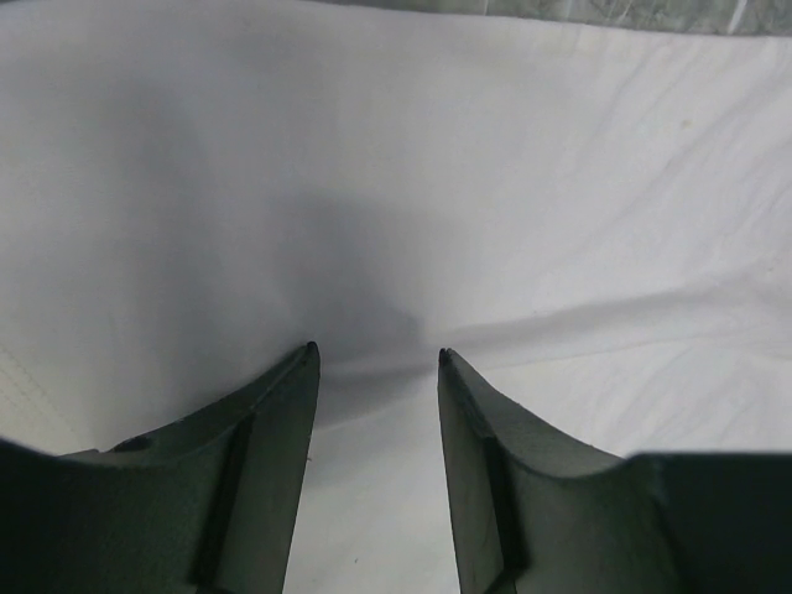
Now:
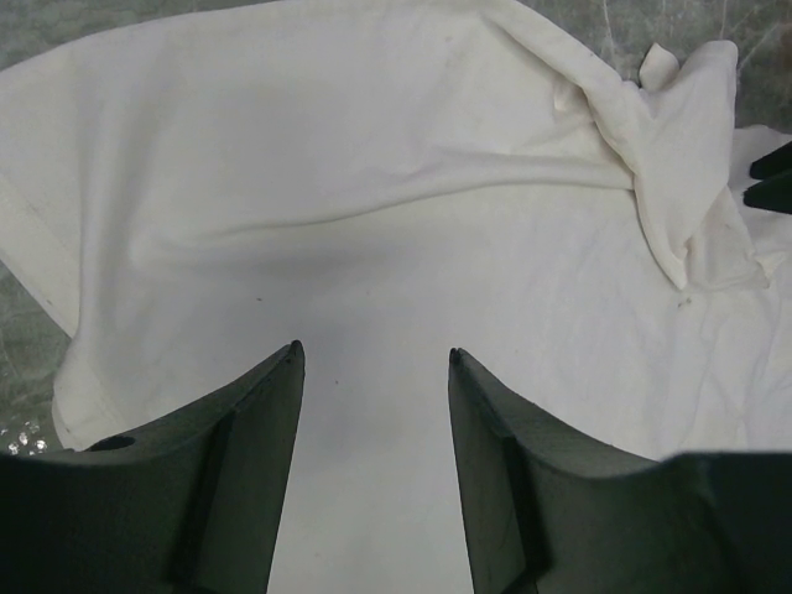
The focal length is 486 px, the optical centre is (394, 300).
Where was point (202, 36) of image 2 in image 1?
[302, 60]
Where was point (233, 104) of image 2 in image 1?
[309, 198]
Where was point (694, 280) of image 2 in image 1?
hidden
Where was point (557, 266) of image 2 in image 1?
hidden
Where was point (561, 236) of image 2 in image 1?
[617, 426]
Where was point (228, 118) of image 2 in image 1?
[291, 219]
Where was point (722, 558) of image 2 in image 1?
on the gripper
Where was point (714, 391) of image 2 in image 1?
hidden
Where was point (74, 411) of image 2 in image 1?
out of view
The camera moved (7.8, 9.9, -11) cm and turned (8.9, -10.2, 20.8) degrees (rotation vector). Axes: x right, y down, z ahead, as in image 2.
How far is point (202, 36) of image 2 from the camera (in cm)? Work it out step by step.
Same point in image 1: (302, 60)
Lens distortion: small
Without the rotation = (302, 60) rotated by (-8.9, 10.2, -20.8) degrees = (331, 180)
Shift in y = 180 - 36 = 144 px
Pixels from centre = 180 - 300 = -120 px
Depth = (focal length * move down - pixels from centre * move ahead) / shift = (486 * 9.9 - (-120) * (-11)) / 144 = (4811.4 - 1320) / 144 = 3491.4 / 144 = 24.2 cm
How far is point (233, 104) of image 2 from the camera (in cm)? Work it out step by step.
Same point in image 1: (309, 198)
Lens distortion: small
Without the rotation = (309, 198) rotated by (-8.9, 10.2, -20.8) degrees = (379, 295)
Shift in y = 295 - 104 = 191 px
Pixels from centre = 295 - 300 = -5 px
Depth = (focal length * move down - pixels from centre * move ahead) / shift = (486 * 9.9 - (-5) * (-11)) / 191 = (4811.4 - 55) / 191 = 4756.4 / 191 = 24.9 cm
